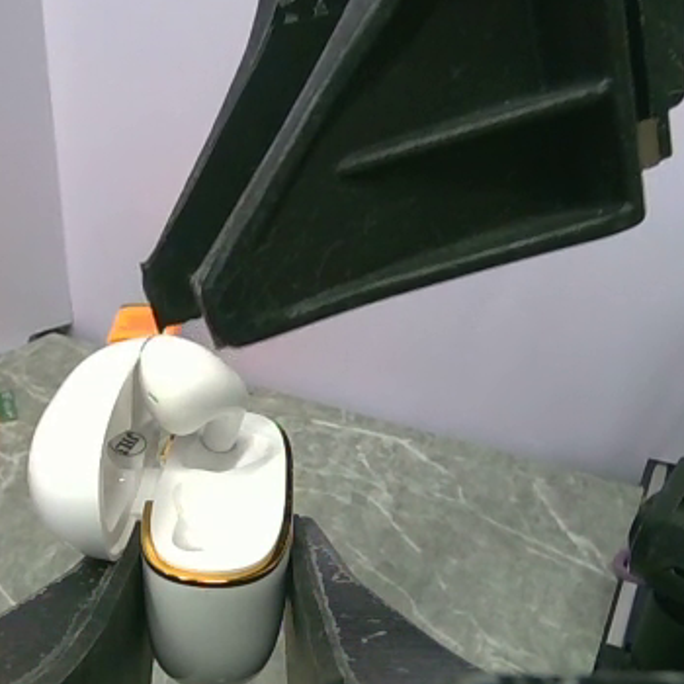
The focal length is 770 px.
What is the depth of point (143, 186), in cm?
87.0
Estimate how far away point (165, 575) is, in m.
0.108
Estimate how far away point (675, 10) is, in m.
0.135
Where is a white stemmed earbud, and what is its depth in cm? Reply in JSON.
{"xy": [196, 395], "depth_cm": 12.6}
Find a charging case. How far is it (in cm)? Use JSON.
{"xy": [110, 473], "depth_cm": 11.1}
